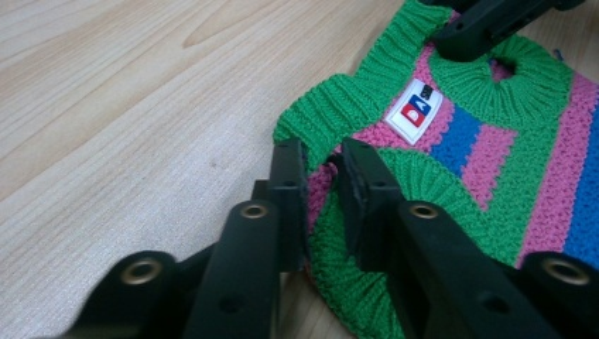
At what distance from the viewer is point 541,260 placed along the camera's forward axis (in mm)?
59

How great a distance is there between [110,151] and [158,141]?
17mm

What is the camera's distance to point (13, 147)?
0.346ft

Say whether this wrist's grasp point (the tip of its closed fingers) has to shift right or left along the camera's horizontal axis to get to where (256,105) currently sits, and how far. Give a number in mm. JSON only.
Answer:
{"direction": "left", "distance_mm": 28}

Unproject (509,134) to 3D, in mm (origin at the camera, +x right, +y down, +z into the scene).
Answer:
(89, -15, 129)

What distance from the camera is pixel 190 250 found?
0.324 feet

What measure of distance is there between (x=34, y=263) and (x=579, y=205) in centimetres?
19.1

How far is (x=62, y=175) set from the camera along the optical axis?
0.104 meters

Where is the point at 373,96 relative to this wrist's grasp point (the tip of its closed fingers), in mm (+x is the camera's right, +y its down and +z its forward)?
(18, -30, 5)

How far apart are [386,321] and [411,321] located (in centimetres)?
2.0

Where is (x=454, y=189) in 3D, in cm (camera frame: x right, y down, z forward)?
(5.2, 0.7, 10.3)

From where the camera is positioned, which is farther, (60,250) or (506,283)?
(60,250)

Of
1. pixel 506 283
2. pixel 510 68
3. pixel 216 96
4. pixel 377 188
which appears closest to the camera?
pixel 506 283

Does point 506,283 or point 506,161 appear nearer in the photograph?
point 506,283

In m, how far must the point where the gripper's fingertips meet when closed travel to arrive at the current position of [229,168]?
0.036

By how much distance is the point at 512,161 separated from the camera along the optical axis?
0.123 metres

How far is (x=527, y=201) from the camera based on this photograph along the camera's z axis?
117 mm

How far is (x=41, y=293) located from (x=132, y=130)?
0.191ft

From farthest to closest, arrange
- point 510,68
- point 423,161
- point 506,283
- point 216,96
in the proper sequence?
point 510,68 > point 216,96 > point 423,161 > point 506,283

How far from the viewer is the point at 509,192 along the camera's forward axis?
0.117 metres

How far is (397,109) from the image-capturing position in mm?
120

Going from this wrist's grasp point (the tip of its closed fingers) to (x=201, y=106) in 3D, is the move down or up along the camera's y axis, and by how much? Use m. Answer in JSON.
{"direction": "up", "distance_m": 0.027}

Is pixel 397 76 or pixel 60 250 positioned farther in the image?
pixel 397 76

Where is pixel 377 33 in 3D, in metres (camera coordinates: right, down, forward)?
(0.040, -0.071, 0.158)

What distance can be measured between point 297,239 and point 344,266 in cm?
2.1

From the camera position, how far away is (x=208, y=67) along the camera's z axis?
0.132 meters

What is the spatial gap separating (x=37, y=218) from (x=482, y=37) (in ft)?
0.602
